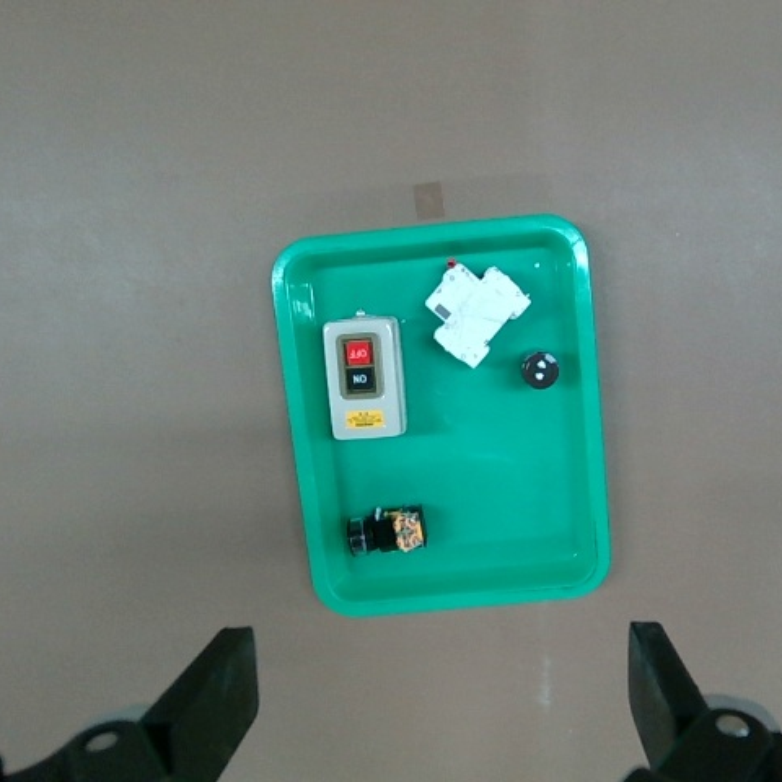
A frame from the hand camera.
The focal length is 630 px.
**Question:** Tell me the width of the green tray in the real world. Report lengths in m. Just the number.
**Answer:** 0.263

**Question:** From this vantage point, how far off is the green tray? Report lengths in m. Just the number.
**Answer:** 0.531

